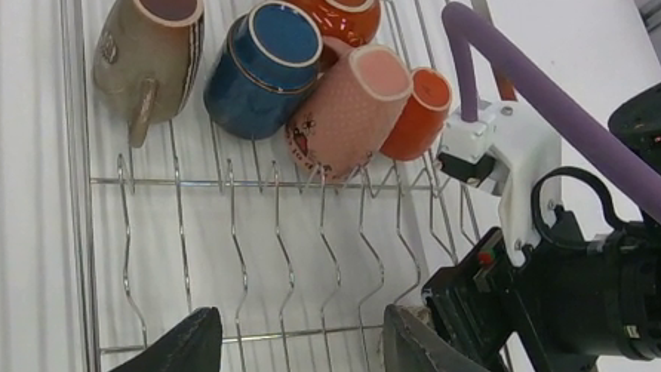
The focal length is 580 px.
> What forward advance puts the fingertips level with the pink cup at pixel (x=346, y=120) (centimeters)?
About 22.6cm along the axis.
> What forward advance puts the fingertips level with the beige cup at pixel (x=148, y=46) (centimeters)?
About 21.9cm along the axis.
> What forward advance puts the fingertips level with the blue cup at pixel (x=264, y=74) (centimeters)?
About 23.2cm along the axis.
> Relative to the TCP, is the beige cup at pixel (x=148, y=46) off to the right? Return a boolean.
False
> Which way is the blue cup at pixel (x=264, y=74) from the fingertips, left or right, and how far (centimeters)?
Just about 2.3cm to the left.
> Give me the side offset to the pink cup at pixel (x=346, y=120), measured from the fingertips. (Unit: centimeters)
Roughly 2.9cm to the right for the pink cup at pixel (x=346, y=120).
